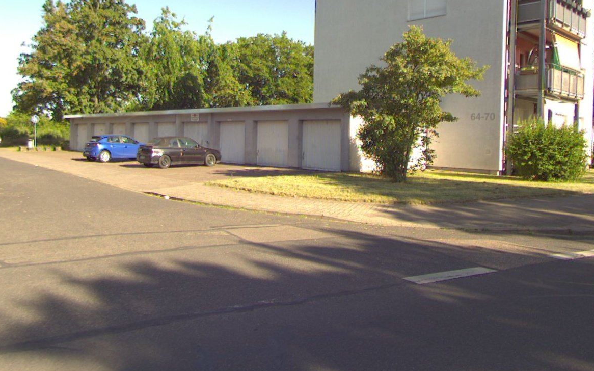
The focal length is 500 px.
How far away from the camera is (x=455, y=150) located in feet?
77.9

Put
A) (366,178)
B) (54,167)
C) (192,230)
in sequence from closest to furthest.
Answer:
1. (192,230)
2. (366,178)
3. (54,167)

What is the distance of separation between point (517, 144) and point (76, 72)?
113 ft

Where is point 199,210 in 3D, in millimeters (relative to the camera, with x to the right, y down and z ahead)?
(-1947, 467, 9873)

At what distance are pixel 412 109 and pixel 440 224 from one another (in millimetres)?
6050

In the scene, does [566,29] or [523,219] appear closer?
[523,219]

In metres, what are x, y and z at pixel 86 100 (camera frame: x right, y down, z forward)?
(-18.08, -6.97, 41.11)

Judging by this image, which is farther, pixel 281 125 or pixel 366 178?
pixel 281 125

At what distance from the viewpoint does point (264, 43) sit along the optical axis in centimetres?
5701

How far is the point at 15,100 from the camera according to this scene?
145 ft

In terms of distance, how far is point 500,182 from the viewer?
1533 cm

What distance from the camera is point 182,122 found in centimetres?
2837

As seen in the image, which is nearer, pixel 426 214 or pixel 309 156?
pixel 426 214

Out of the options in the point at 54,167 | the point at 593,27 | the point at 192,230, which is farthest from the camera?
the point at 593,27

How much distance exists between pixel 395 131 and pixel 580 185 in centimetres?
564

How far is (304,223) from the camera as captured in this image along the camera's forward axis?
902 centimetres

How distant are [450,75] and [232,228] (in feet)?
28.8

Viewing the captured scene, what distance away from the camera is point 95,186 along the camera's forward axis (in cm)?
1340

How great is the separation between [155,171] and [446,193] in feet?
33.4

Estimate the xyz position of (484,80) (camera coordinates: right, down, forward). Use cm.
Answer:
(816, -447, 2269)

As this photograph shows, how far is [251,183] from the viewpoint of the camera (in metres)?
13.6

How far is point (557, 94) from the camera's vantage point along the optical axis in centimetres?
2359

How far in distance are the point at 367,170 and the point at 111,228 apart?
12.3 meters
